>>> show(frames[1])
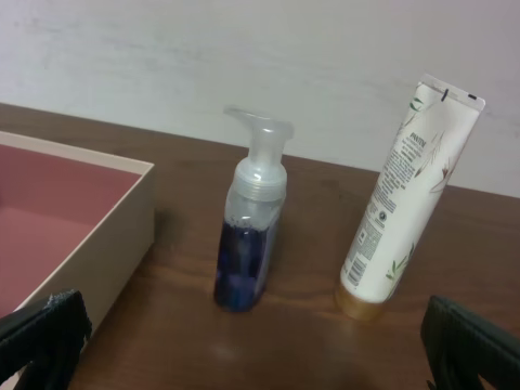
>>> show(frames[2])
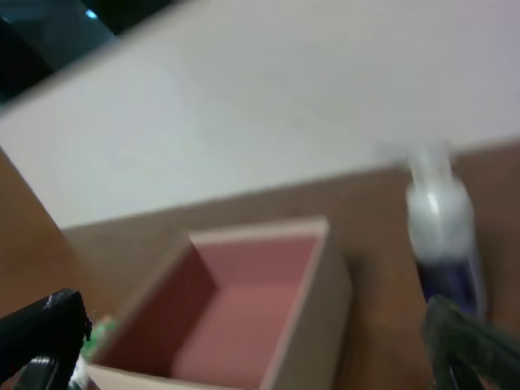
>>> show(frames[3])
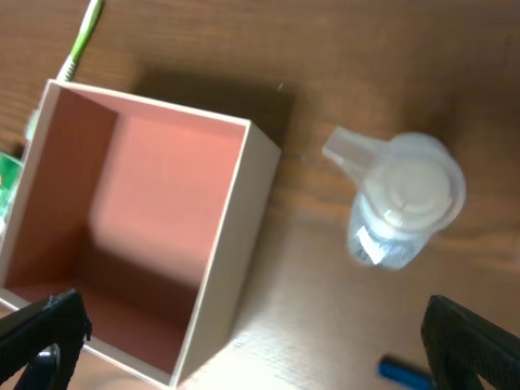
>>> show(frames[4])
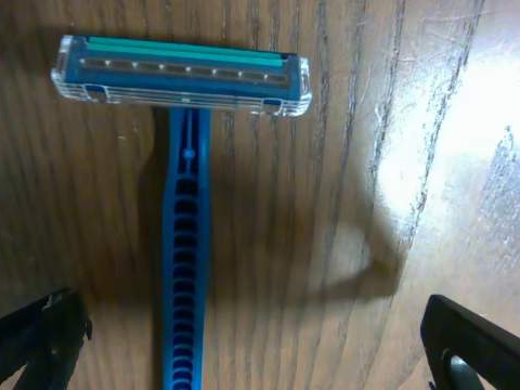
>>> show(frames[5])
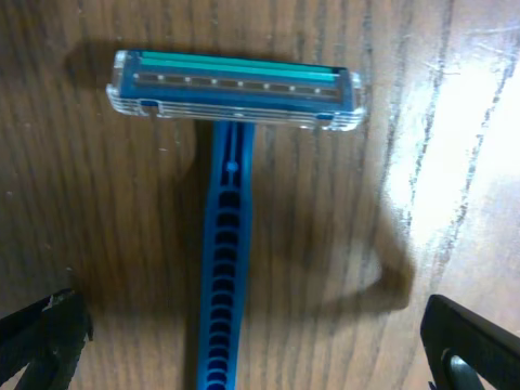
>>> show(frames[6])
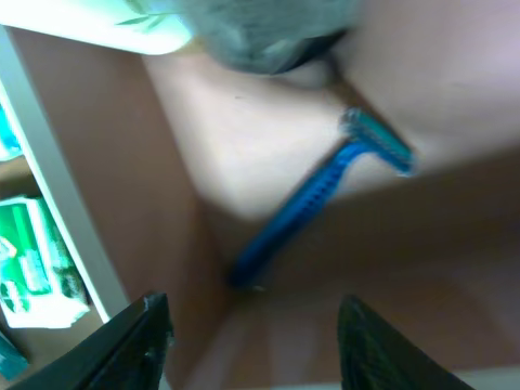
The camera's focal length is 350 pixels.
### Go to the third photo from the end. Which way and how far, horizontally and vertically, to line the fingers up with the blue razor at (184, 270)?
1.6cm left and 1.7cm up to line up with the blue razor at (184, 270).

